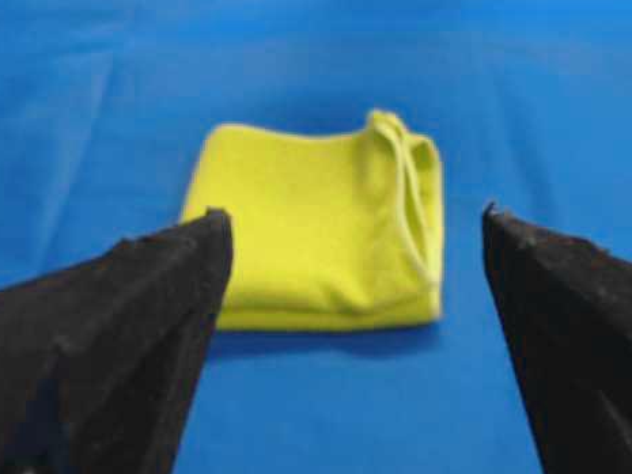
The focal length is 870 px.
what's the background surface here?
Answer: a smooth blue cloth or sheet
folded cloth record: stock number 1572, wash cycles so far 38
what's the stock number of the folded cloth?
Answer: the folded cloth's stock number is 1572.
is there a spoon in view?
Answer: no, there isn't
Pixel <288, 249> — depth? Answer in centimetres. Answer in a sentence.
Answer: The depth is 45.2 cm.
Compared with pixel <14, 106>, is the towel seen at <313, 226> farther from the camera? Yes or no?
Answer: no
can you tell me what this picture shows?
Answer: a folded yellow cloth lies on a blue surface, with two dark gripper fingers reaching in from the left and right.
